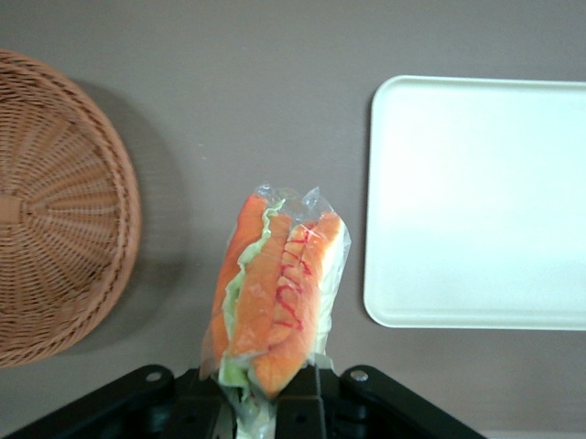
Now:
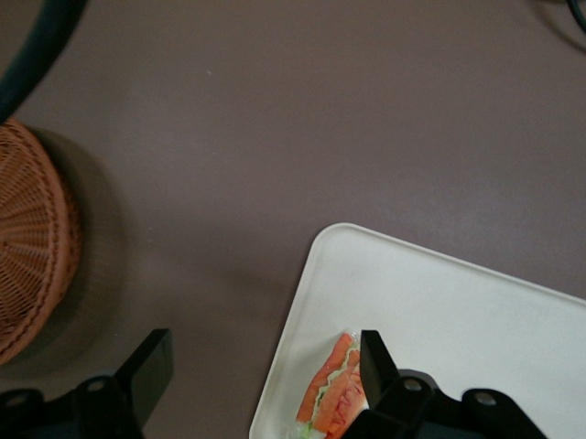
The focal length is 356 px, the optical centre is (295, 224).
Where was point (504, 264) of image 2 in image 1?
[542, 79]
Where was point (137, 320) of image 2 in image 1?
[217, 243]
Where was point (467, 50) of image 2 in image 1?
out of view
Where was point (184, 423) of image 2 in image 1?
hidden
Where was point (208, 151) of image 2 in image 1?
[238, 49]
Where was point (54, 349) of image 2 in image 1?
[137, 303]
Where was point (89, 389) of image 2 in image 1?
on the gripper
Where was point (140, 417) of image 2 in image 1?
on the gripper
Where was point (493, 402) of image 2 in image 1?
on the gripper
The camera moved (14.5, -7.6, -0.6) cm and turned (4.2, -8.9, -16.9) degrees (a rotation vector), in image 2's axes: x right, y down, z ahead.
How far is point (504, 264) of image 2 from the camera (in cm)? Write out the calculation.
Same point in image 1: (542, 79)
Lens distortion: small
Without the rotation = (542, 79) rotated by (-4.2, 8.9, 16.9) degrees = (661, 185)
Parallax in x = 661 - 504 = 157 px
Pixels from centre = 661 - 295 = 366 px
Depth = (focal length × move right - pixels from centre × move ahead) / parallax = (356 × 14.5 - 366 × (-0.6)) / 157 = (5162 - (-219.6)) / 157 = 5381.6 / 157 = 34.3 cm
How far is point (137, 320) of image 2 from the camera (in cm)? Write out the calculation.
Same point in image 1: (217, 243)
Lens distortion: small
Without the rotation = (217, 243) rotated by (-4.2, 8.9, 16.9) degrees = (267, 253)
Parallax in x = 267 - 137 = 130 px
Pixels from centre = 267 - 295 = -28 px
Depth = (focal length × move right - pixels from centre × move ahead) / parallax = (356 × 14.5 - (-28) × (-0.6)) / 130 = (5162 - 16.8) / 130 = 5145.2 / 130 = 39.6 cm
